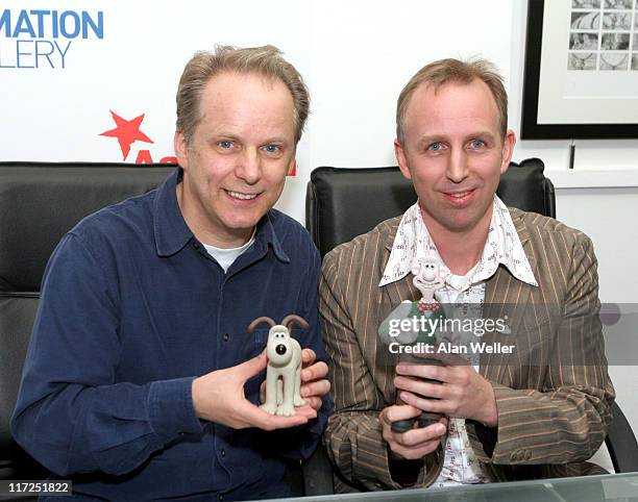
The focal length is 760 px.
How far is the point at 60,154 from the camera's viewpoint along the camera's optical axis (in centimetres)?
200

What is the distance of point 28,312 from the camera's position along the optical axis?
1617 millimetres

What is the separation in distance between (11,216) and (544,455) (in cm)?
114

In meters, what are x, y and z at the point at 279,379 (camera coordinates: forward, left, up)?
(1.14, 0.06, -0.19)

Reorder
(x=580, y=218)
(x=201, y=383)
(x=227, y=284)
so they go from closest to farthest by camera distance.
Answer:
(x=201, y=383), (x=227, y=284), (x=580, y=218)

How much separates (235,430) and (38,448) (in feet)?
1.13

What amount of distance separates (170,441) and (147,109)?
1.03 metres

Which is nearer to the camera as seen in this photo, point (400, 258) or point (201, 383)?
point (201, 383)

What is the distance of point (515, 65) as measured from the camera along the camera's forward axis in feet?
7.06

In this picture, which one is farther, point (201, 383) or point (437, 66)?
point (437, 66)

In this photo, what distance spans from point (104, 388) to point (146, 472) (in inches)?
7.9

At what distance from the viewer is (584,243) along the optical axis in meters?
1.52

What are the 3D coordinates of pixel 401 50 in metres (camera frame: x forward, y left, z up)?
(2.09, -0.23, 0.55)

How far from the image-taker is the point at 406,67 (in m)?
2.10

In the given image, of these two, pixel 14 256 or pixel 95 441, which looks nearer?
pixel 95 441

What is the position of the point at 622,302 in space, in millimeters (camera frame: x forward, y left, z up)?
(2348, -939, -159)

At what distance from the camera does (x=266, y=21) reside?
202cm

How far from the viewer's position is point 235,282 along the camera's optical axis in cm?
141

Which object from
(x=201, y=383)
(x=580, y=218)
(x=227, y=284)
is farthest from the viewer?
(x=580, y=218)

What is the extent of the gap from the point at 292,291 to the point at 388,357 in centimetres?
30

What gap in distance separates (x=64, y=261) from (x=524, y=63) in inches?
56.2

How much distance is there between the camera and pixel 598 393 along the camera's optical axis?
56.6 inches

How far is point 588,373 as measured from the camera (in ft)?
4.77
